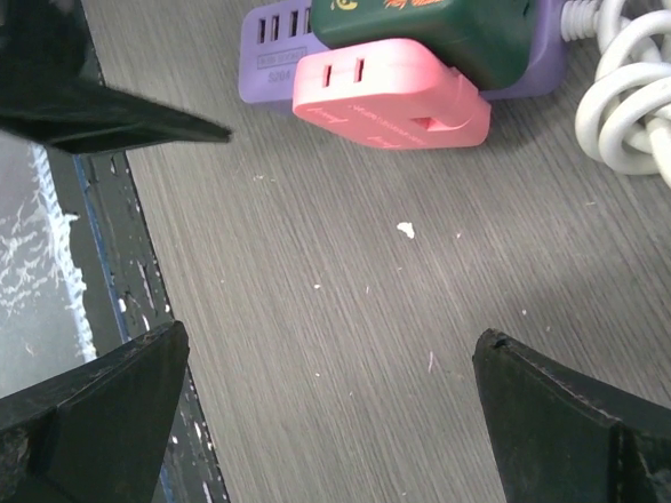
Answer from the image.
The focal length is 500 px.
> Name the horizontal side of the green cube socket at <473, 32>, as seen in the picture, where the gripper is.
left
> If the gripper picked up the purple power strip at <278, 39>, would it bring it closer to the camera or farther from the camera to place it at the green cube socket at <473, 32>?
closer
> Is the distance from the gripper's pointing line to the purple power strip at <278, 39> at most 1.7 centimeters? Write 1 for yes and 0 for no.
0
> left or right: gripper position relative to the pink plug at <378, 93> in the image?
left
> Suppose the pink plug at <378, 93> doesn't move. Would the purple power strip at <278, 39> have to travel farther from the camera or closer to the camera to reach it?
closer
